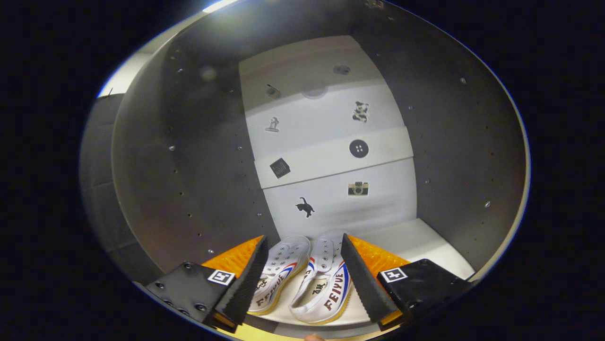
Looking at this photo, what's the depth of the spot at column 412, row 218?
26.9 cm
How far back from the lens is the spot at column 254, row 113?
30.7 cm
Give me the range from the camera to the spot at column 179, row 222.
12.3 cm
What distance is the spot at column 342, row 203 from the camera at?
28.9 cm
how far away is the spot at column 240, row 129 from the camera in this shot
28.9 cm
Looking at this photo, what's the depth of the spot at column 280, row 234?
32.1 cm
